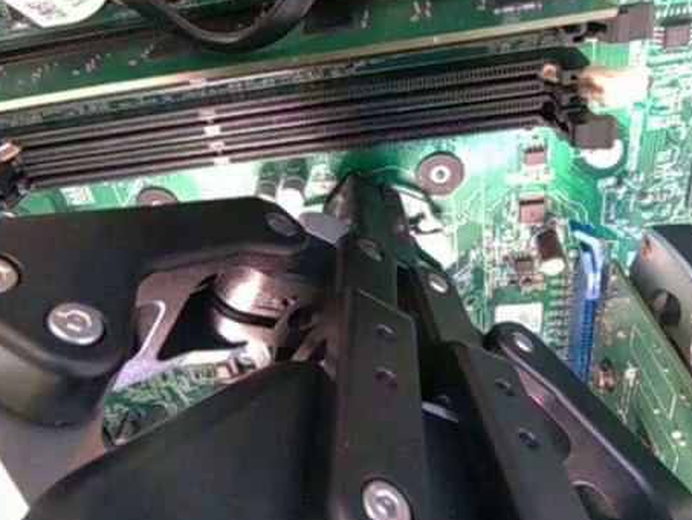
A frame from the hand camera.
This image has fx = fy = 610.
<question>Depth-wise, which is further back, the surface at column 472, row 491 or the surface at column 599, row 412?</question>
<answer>The surface at column 599, row 412.</answer>
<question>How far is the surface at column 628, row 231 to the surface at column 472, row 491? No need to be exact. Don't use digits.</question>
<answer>One hundred eight millimetres.</answer>
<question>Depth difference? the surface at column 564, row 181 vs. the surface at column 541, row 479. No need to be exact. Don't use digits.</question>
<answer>Seventy-six millimetres.</answer>
